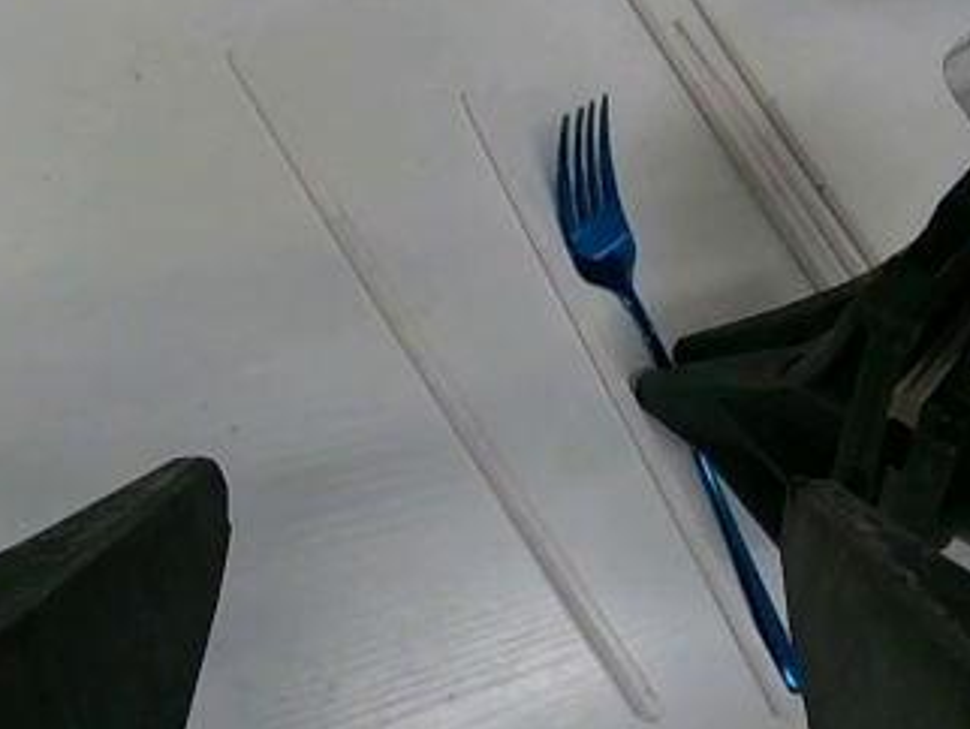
so is the blue fork @ <594, 230> left of the tool tip or what
Format: JSON
=> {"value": false}
How far in front of the tool tip does the blue fork @ <594, 230> sit along the gripper's pointing direction, ignoring sideways offset? Answer in inches. Format: JSON
=> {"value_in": 6.9}
